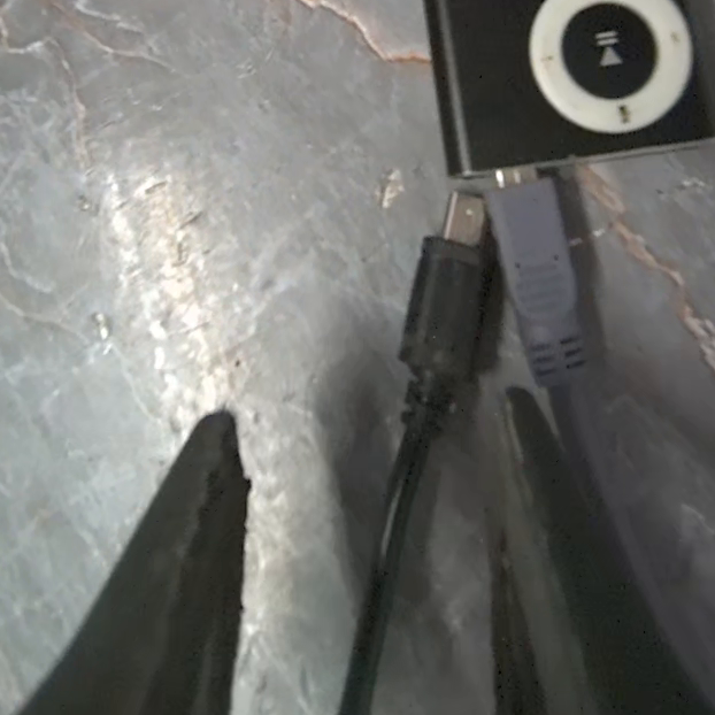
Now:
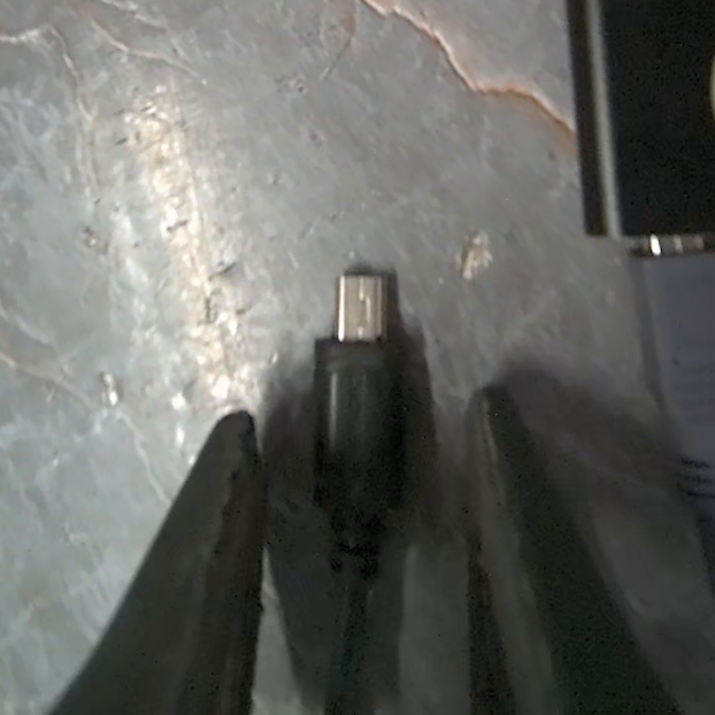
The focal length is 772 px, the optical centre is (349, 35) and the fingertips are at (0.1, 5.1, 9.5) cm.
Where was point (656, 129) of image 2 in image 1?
[492, 89]
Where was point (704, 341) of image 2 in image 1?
[537, 248]
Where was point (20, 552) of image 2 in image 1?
[27, 472]
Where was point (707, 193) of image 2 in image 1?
[532, 133]
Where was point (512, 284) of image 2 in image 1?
[419, 208]
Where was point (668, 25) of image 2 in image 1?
[496, 11]
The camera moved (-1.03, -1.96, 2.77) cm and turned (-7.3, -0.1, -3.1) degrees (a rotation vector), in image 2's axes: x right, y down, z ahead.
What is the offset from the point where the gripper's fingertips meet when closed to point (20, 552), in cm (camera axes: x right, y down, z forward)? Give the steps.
In image 1: (27, 472)
Lens distortion: small
Corrected for the turn = (27, 472) rotated by (7.3, 0.1, 3.1) degrees = (28, 334)
Shift in y = 334 − 552 = -218 px
Pixels from centre = 334 − 35 = 299 px
Depth = (focal length × move down − pixels from centre × move ahead) ÷ shift = (772 × (-1.96) − 299 × 2.77) ÷ (-218) = (-1513.12 − 828.23) ÷ (-218) = -2341.35 ÷ (-218) = 10.7 cm
Right of the camera ≈ -4.6 cm
Down from the camera ≈ 6.7 cm
Offset = (right, down, depth) − fingertips = (-4.6, 6.7, 10.7) − (0.1, 5.1, 9.5) = (-4.7, 1.6, 1.2) cm
Would closing now pinch that exact spot? no
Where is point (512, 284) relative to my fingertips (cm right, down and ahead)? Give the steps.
In image 1: (419, 208)
Lens distortion: small
Corrected for the turn = (419, 208) rotated by (7.3, 0.1, 3.1) degrees = (412, 111)
Shift in y = 111 − 284 = -173 px
Pixels from centre = 111 − 35 = 76 px
Depth = (focal length × move down − pixels from centre × move ahead) ÷ shift = (772 × (-1.96) − 76 × 2.77) ÷ (-173) = (-1513.12 − 210.52) ÷ (-173) = -1723.64 ÷ (-173) = 10.0 cm
Right of the camera ≈ 2.1 cm
Down from the camera ≈ 3.0 cm
Offset = (right, down, depth) − fingertips = (2.1, 3.0, 10.0) − (0.1, 5.1, 9.5) = (2.0, -2.1, 0.5) cm
Would closing now pinch that exact spot? maybe
